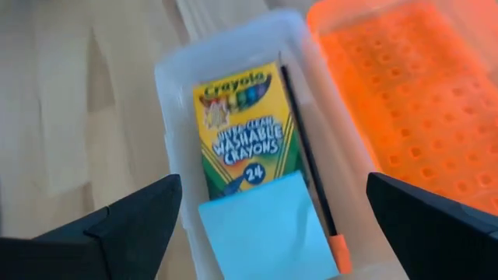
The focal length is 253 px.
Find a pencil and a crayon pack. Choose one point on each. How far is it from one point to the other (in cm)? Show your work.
Pencil: pixel (313, 166), depth ≈ 19.6 cm
Crayon pack: pixel (245, 128), depth ≈ 18.7 cm
Gap in the image plane ≈ 6.0 cm
Depth gap = 19.6 - 18.7 = 0.9 cm
Straight-line distance = √(gap in the image plane² + depth gap²) = √(6.0² + 0.9²) = 6.1 cm
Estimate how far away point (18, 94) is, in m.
0.274
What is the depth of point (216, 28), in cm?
26.1
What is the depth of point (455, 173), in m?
0.182
